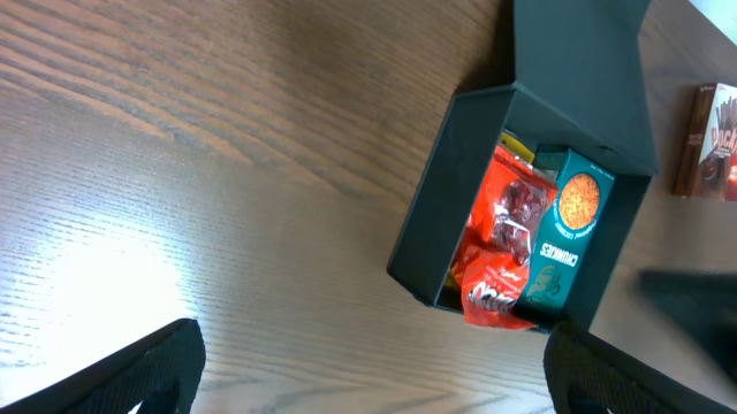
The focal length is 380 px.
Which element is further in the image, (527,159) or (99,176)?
(527,159)

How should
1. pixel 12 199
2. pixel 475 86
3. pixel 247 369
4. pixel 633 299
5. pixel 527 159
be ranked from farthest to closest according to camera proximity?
pixel 633 299 > pixel 527 159 > pixel 475 86 > pixel 247 369 > pixel 12 199

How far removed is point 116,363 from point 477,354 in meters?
0.421

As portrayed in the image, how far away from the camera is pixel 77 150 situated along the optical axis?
25.6cm

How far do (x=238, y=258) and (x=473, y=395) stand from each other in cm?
31.8

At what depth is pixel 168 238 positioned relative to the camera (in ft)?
0.941

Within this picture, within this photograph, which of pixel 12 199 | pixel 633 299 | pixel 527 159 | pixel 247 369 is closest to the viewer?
pixel 12 199

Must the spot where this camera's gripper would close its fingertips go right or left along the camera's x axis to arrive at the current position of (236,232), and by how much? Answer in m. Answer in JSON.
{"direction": "left", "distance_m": 0.109}

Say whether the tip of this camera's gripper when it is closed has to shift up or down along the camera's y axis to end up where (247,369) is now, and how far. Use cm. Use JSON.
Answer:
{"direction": "down", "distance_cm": 11.0}

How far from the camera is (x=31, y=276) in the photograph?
0.850 feet

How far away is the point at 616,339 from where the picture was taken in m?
0.521

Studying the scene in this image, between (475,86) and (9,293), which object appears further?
(475,86)

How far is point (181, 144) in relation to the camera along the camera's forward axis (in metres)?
0.278

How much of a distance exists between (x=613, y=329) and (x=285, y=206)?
483 millimetres

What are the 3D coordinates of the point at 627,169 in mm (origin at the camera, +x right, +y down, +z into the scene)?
(252, -38, 366)

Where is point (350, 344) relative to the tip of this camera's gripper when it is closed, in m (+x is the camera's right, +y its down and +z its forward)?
(-0.020, 0.100, 0.268)

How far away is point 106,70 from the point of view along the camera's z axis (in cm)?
25.3

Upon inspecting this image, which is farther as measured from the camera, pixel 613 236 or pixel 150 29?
pixel 613 236

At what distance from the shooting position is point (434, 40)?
339mm

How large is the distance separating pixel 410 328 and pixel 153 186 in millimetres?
270

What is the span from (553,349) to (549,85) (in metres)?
0.261

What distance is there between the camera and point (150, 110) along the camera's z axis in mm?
267

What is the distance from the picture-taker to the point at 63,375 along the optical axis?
0.277 meters

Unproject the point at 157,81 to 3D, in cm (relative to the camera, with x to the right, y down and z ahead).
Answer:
(-15.4, -9.1, 26.5)

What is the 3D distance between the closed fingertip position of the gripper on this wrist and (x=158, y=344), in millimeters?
47

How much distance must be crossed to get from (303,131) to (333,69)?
0.057 meters

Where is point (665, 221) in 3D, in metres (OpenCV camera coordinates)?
(0.407, 0.019, 0.513)
